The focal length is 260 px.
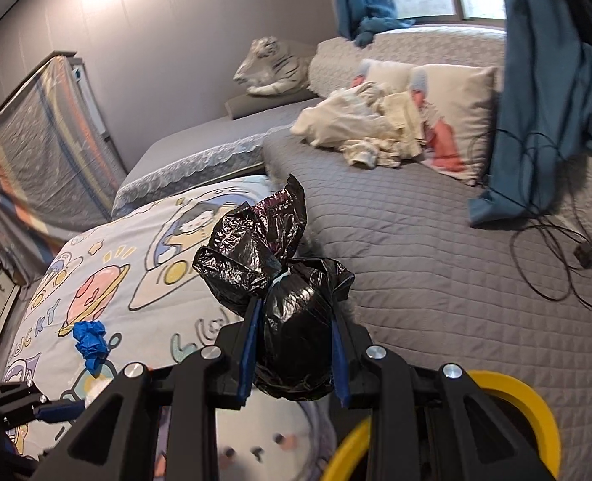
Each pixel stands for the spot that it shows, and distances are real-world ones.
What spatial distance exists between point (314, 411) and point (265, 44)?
2095 mm

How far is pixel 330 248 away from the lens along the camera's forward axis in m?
0.610

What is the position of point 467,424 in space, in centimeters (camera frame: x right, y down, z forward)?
(4.4, 4.8, 4.3)

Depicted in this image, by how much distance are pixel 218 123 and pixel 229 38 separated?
0.804 m

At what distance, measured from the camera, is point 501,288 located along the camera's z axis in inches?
14.06

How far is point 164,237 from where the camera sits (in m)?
0.459

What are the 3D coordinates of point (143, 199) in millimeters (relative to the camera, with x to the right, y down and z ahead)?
(-867, -231, 1279)

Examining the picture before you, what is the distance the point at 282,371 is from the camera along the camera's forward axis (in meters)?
0.100

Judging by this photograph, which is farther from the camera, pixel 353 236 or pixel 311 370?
pixel 353 236

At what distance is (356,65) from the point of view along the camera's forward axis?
1.242 m

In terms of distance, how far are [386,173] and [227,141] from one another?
0.981 m

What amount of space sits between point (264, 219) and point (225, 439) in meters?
0.206

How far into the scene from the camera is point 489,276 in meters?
0.385

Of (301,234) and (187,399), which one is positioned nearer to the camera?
(187,399)

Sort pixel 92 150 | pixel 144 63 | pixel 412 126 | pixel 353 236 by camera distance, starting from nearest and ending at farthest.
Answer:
pixel 353 236, pixel 412 126, pixel 92 150, pixel 144 63

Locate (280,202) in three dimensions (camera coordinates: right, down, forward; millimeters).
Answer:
(-9, -23, 154)

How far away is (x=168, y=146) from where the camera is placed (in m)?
1.666

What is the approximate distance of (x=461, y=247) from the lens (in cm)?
45.5

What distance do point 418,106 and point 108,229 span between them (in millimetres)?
1016

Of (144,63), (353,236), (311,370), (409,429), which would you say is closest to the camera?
(409,429)

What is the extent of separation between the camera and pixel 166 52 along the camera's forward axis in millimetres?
1526

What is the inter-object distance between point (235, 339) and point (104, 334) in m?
0.370
